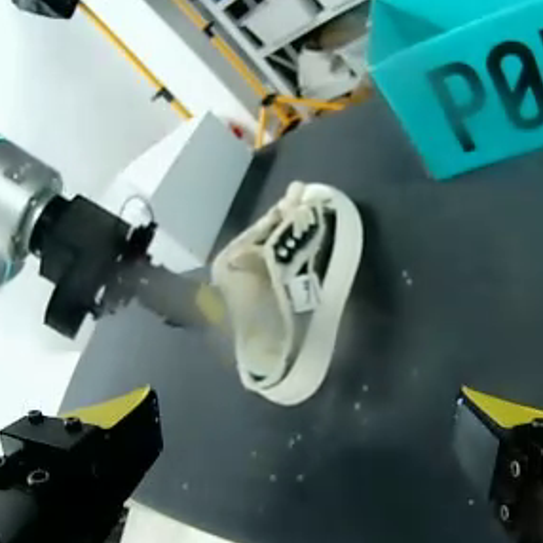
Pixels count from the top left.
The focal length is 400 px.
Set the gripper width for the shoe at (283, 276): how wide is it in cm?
13.8cm
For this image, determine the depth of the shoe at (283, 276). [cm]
36.8cm
